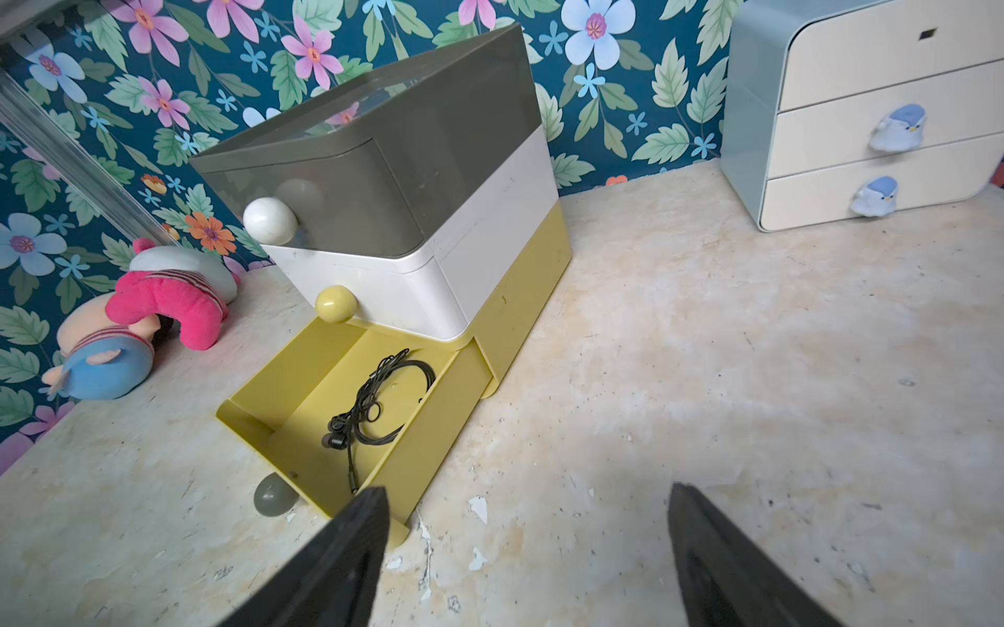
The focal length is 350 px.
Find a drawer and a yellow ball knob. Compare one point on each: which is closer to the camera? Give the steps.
Drawer: at (807, 203), depth ≈ 32.9 cm
Yellow ball knob: at (336, 303), depth ≈ 26.8 cm
Depths: 26.8 < 32.9
Closer to the camera: yellow ball knob
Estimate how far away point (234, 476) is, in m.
0.33
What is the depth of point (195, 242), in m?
0.68
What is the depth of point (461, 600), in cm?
21.0
